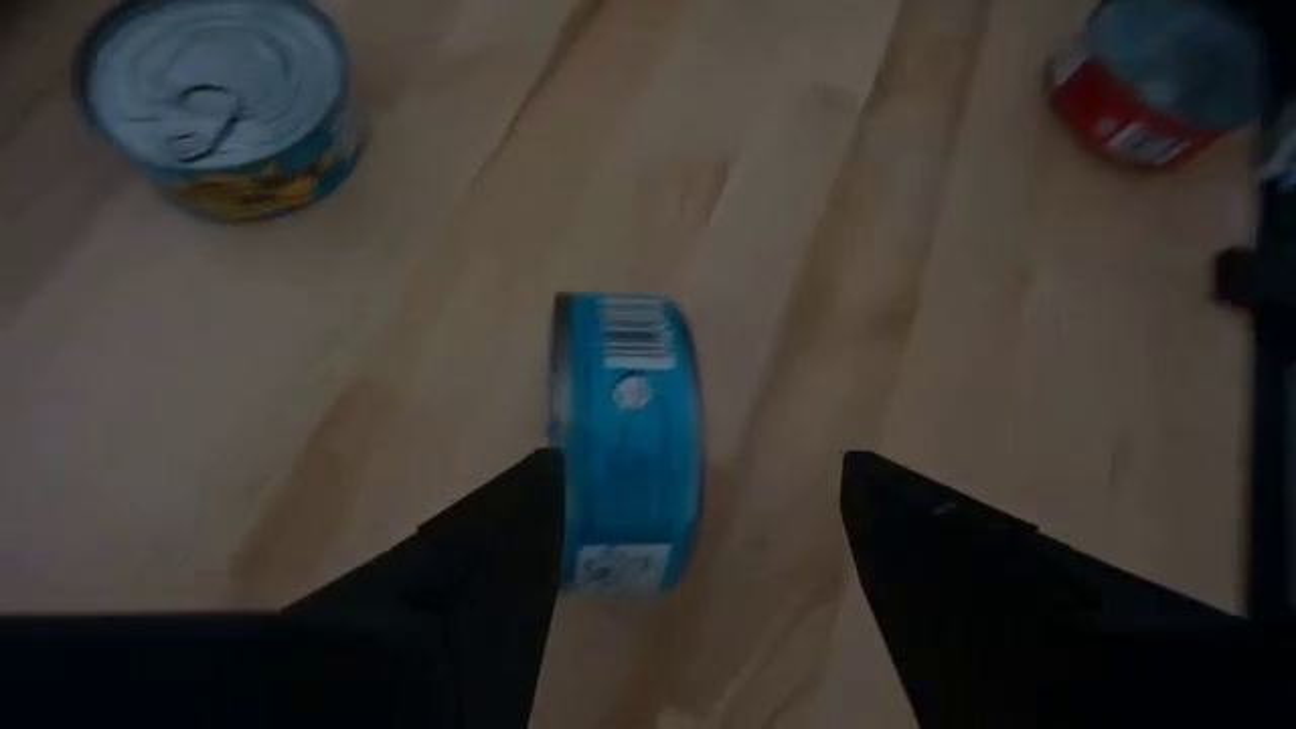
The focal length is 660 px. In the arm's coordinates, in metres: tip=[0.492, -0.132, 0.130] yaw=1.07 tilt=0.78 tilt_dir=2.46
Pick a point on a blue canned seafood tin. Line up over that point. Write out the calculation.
Blue canned seafood tin: at (628, 436)
Spot straight below the gripper: (660, 534)
Error right in the picture ≈ -0.010 m
Error up in the picture ≈ 0.020 m
Picture right, in the arm's axes = (cos(yaw), sin(yaw)) = (cos(1.07), sin(1.07)) = (0.480, 0.877)
Picture up, in the arm's axes = (-sin(yaw), cos(yaw)) = (-0.877, 0.480)
Move = error right * picture right + error up * picture up = -0.010 * (0.480, 0.877) + 0.020 * (-0.877, 0.480) = (-0.022, 0.001) m
Goal = tip + move = (0.492, -0.132) + (-0.022, 0.001) = (0.470, -0.131) m
Length of the move = sqrt((-0.022)^2 + 0.001^2) = 0.022 m
Already lined up (within 0.02 m)? 0.022 >= 0.02, so no
